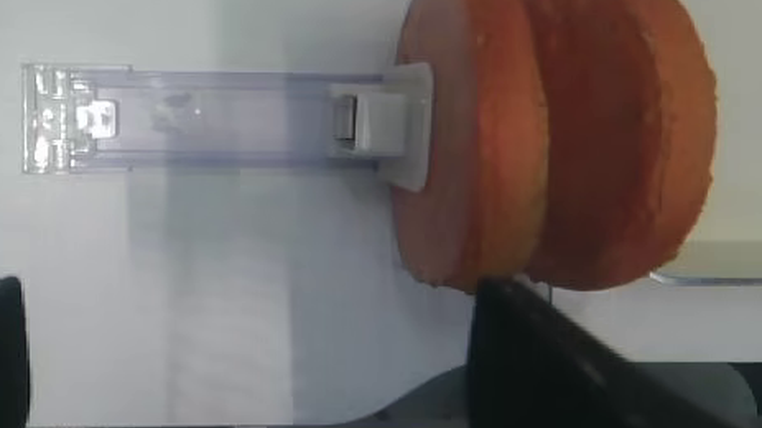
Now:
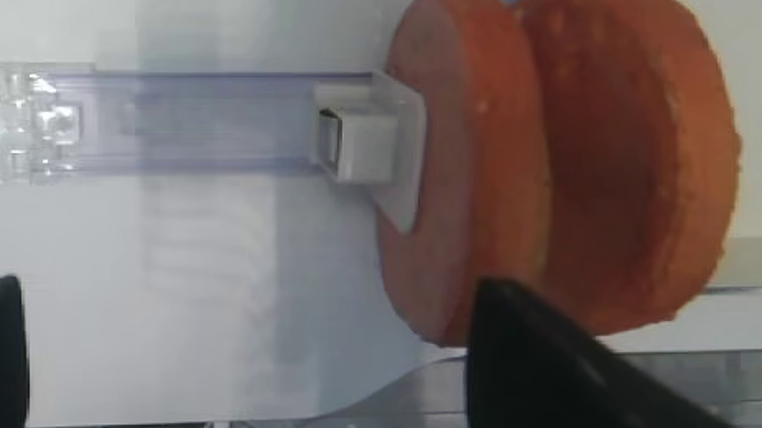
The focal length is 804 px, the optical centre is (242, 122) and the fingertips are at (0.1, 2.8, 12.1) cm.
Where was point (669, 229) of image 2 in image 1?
[658, 152]
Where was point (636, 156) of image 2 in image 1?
[622, 95]
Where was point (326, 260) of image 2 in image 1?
[344, 257]
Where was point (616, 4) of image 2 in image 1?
out of view
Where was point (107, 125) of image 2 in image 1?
[141, 122]
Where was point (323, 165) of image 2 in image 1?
[340, 151]
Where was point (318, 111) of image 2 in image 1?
[333, 105]
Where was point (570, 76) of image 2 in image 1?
[560, 44]
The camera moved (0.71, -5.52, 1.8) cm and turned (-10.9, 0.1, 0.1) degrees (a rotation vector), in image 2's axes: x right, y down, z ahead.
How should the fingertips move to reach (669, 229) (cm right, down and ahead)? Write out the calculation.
In image 1: (658, 152)
Lens distortion: small
With the camera's turn undone = (658, 152) rotated by (10.9, -0.1, -0.1) degrees = (661, -3)
Shift in y = -3 - 229 = -232 px
Pixels from centre = -3 - 122 = -125 px
Depth = (focal length × move down - pixels from centre × move ahead) / shift = (804 × (-5.52) - (-125) × 1.8) / (-232) = (-4438.08 - (-225)) / (-232) = -4213.08 / (-232) = 18.2 cm
Right of the camera = (x - centre x) × depth / focal length = (669 - 242) × 18.2 / 804 = 9.7 cm
Down from the camera = (y - centre y) × depth / focal length = (229 - 122) × 18.2 / 804 = 2.4 cm
Offset = (right, down, depth) - fingertips = (9.7, 2.4, 18.2) - (0.1, 2.8, 12.1) = (9.6, -0.4, 6.1) cm
Between the fingers? no
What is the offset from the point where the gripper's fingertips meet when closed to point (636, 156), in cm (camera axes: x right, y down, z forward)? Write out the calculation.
In image 1: (622, 95)
Lens distortion: small
With the camera's turn undone = (622, 95) rotated by (10.9, -0.1, -0.1) degrees = (630, -62)
Shift in y = -62 - 156 = -218 px
Pixels from centre = -62 - 122 = -184 px
Depth = (focal length × move down - pixels from centre × move ahead) / shift = (804 × (-5.52) - (-184) × 1.8) / (-218) = (-4438.08 - (-331.2)) / (-218) = -4106.88 / (-218) = 18.8 cm
Right of the camera = (x - centre x) × depth / focal length = (636 - 242) × 18.8 / 804 = 9.2 cm
Down from the camera = (y - centre y) × depth / focal length = (156 - 122) × 18.8 / 804 = 0.8 cm
Offset = (right, down, depth) - fingertips = (9.2, 0.8, 18.8) - (0.1, 2.8, 12.1) = (9.1, -2.0, 6.7) cm
Between the fingers? no
